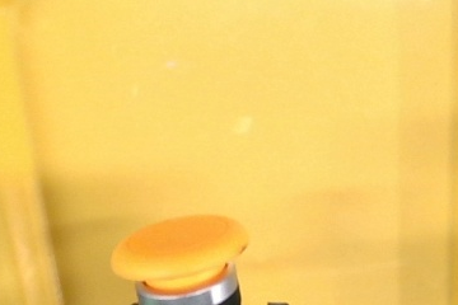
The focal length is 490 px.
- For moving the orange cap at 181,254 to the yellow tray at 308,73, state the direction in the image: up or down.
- Up.
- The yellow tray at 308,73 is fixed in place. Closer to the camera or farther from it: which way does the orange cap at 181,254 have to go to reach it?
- Farther.
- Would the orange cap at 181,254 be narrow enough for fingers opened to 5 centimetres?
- Yes.
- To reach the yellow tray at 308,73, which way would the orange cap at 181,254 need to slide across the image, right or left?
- Right.
